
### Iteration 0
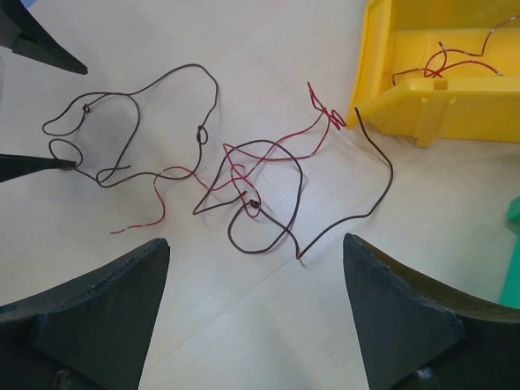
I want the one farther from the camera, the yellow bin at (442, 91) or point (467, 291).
point (467, 291)

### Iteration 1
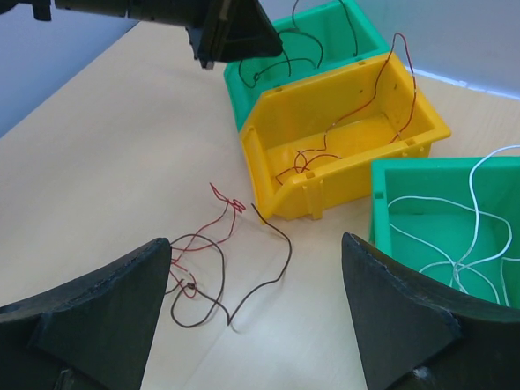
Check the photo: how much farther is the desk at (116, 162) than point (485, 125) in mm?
around 97 mm
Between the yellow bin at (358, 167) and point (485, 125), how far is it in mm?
around 188 mm

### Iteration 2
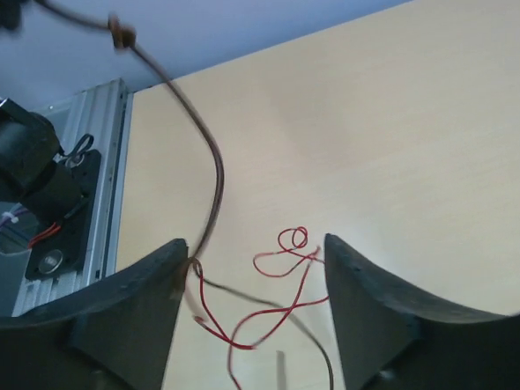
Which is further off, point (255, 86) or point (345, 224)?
point (255, 86)
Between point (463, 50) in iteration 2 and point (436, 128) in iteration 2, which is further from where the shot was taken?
point (463, 50) in iteration 2
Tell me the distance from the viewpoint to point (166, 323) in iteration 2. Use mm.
around 119 mm
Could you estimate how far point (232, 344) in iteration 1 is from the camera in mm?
around 307 mm
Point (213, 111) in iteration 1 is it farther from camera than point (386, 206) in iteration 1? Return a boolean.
true
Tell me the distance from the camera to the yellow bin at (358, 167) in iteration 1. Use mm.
around 294 mm
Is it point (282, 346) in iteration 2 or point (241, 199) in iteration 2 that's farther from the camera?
point (241, 199) in iteration 2
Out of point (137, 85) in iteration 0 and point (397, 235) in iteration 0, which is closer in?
point (397, 235) in iteration 0
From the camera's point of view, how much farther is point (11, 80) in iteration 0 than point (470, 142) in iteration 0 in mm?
around 190 mm
